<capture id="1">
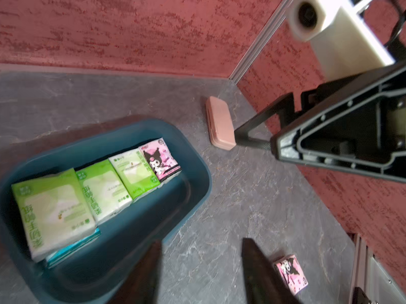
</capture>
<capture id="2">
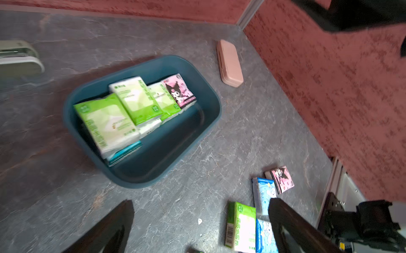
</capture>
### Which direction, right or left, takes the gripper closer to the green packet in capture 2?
Left

